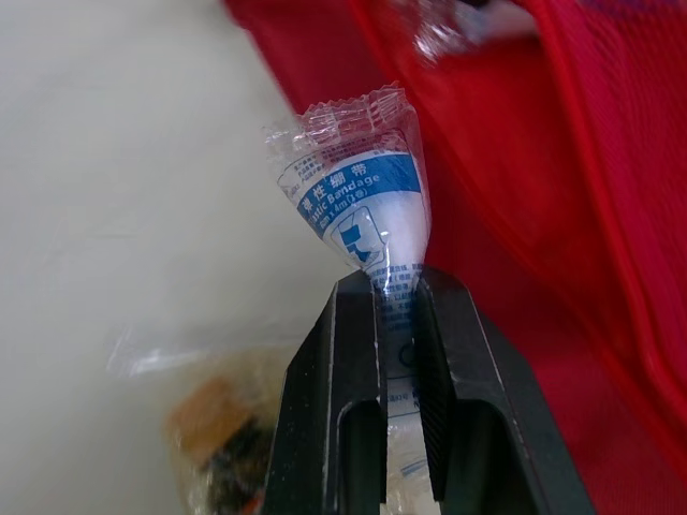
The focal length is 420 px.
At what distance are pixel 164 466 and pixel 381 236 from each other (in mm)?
86

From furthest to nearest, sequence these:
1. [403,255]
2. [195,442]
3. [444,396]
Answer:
1. [195,442]
2. [403,255]
3. [444,396]

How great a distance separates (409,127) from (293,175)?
0.099 ft

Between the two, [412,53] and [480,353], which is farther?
[412,53]

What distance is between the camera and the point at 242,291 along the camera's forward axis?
117 mm

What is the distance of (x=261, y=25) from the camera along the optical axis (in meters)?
0.134

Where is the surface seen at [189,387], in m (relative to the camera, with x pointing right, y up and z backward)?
(-0.043, -0.035, -0.114)

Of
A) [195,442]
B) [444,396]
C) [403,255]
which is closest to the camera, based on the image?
[444,396]

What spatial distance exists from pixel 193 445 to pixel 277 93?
4.10 inches

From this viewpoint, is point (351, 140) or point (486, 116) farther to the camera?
point (486, 116)

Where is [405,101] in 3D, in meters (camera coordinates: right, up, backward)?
(0.015, 0.038, -0.102)

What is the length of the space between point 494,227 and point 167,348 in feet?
0.311

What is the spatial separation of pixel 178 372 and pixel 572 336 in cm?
10.2

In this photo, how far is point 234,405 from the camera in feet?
0.361

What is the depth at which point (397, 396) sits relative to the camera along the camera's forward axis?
81 millimetres

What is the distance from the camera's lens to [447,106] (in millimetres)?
123

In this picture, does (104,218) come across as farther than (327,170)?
Yes

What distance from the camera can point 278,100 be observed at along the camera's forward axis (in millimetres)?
130

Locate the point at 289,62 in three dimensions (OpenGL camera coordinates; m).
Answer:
(-0.018, 0.062, -0.131)

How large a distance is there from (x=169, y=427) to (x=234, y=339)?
29 mm

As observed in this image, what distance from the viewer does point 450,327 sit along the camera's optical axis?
2.73 inches

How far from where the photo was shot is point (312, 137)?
96mm

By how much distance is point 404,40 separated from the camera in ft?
0.416
